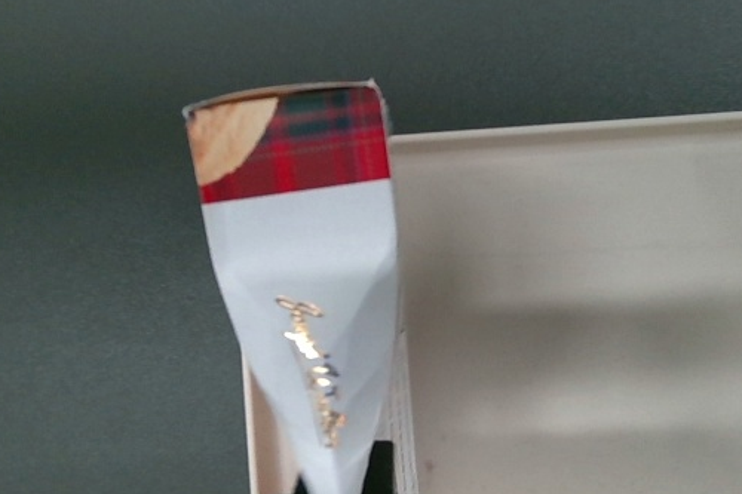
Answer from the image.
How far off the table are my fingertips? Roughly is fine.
The tips are 68 mm up.
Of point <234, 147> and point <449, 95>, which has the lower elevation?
It's point <449, 95>.
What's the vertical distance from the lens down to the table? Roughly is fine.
The camera is at 233 mm.
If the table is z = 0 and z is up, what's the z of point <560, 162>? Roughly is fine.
Its height is 0 mm.
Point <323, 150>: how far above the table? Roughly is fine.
It's 109 mm up.
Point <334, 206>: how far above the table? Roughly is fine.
Its height is 109 mm.
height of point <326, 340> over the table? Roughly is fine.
It's 110 mm up.
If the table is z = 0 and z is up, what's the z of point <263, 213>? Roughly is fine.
Its height is 110 mm.
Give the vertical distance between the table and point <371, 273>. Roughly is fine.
It's 108 mm up.
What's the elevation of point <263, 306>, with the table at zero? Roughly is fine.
It's 110 mm up.
